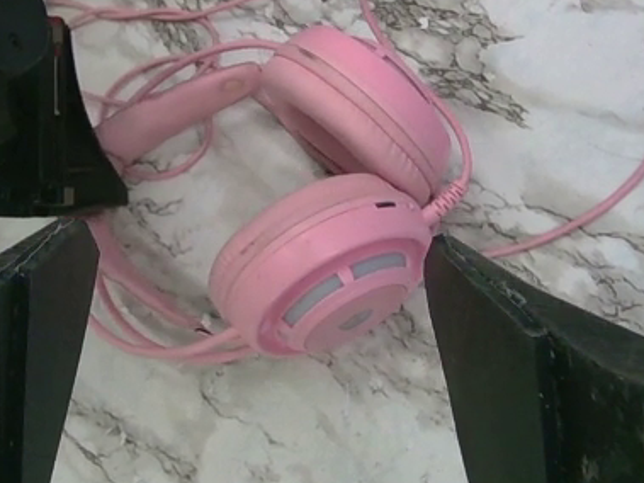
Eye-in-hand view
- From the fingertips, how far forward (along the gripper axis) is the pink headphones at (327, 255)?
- 0.066 m.
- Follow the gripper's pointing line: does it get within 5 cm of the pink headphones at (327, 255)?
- No.
